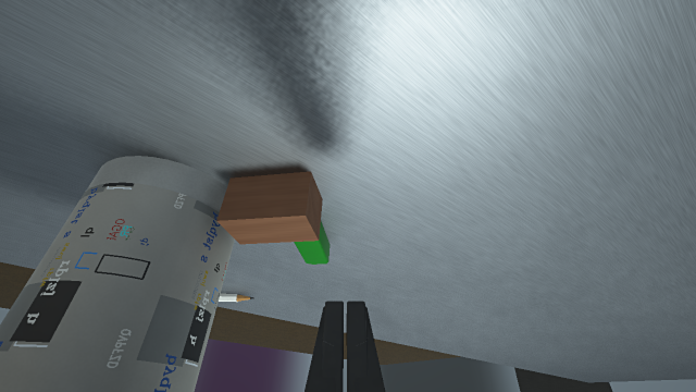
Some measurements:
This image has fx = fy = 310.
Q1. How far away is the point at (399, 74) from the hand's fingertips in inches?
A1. roughly 3.2 inches

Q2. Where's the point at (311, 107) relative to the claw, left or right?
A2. left

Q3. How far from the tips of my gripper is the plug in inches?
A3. roughly 3.0 inches

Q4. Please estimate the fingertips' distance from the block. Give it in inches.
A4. roughly 2.1 inches

